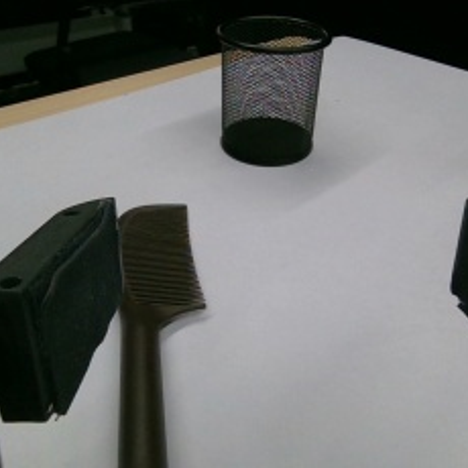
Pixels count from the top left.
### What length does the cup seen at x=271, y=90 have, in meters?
0.128 m

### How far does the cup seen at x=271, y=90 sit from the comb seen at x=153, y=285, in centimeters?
17.2 cm

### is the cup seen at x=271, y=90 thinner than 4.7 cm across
no

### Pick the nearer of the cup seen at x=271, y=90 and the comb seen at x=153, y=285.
the comb

